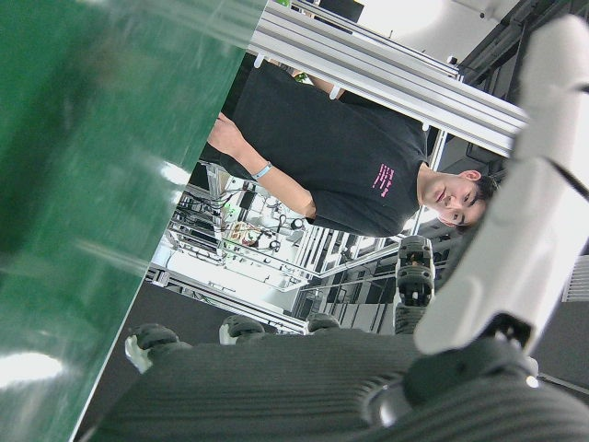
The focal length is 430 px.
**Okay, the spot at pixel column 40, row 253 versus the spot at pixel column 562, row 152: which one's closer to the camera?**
Going with the spot at pixel column 562, row 152.

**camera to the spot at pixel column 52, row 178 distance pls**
I'd say 111mm.

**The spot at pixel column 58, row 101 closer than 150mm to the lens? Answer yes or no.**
yes

